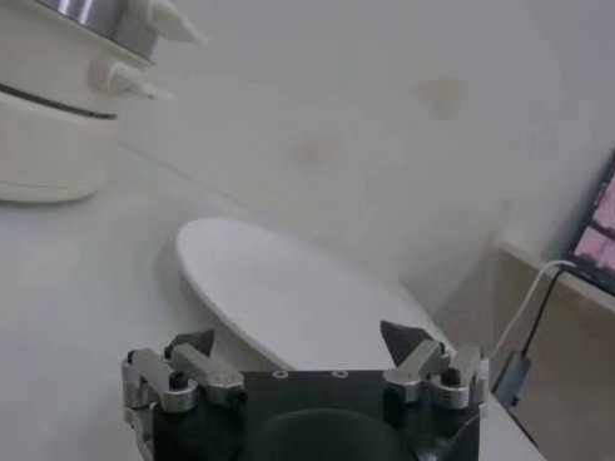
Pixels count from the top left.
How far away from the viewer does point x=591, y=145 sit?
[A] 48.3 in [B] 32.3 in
B
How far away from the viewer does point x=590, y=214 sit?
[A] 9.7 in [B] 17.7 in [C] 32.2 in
C
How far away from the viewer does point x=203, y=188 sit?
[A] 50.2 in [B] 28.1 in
B
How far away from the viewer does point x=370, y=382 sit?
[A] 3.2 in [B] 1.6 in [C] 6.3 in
C
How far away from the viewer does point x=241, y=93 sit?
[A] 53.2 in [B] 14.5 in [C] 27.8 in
C
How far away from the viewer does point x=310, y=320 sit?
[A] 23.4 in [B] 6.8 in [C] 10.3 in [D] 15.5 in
D
